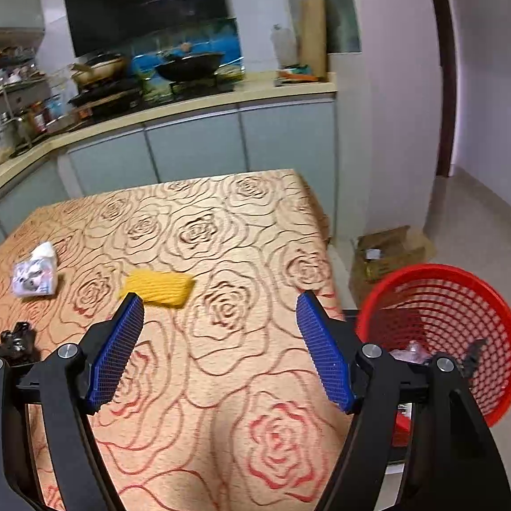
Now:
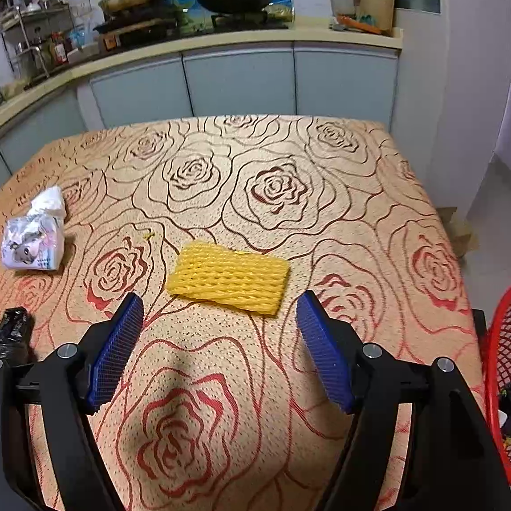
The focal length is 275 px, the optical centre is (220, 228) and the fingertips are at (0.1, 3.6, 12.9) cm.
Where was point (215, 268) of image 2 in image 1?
[147, 282]
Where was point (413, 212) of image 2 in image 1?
[296, 234]
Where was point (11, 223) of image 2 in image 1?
[19, 265]
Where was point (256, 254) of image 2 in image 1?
[172, 272]
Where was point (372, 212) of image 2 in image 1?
[261, 239]
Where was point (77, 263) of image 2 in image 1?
[66, 290]
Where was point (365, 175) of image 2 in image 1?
[264, 214]
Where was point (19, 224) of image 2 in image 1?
[25, 266]
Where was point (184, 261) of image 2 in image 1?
[129, 280]
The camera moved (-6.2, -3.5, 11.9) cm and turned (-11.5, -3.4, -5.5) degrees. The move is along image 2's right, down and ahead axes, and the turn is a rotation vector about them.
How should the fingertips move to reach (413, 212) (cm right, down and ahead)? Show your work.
In image 1: (296, 234)
Lens distortion: too large to triangulate
Depth ~ 21.1 cm
Right of the camera ~ 18.2 cm
Down from the camera ~ -1.5 cm
Offset = (right, down, depth) - fingertips = (18.2, -1.5, 21.1) - (0.1, 3.6, 12.9) = (18.1, -5.1, 8.2) cm
Between the fingers? no
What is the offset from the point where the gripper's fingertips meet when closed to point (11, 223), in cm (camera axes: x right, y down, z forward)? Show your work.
In image 1: (19, 265)
Lens distortion: too large to triangulate
Depth ~ 22.0 cm
Right of the camera ~ -21.2 cm
Down from the camera ~ -0.6 cm
Offset = (right, down, depth) - fingertips = (-21.2, -0.6, 22.0) - (0.1, 3.6, 12.9) = (-21.3, -4.2, 9.1) cm
Between the fingers? no
